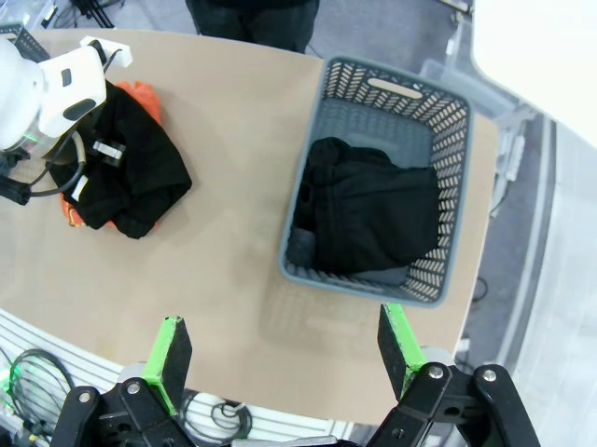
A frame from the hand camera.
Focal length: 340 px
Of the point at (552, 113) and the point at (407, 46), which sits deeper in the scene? The point at (407, 46)
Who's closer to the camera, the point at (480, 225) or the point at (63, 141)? The point at (63, 141)
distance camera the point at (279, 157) About 52.5 centimetres
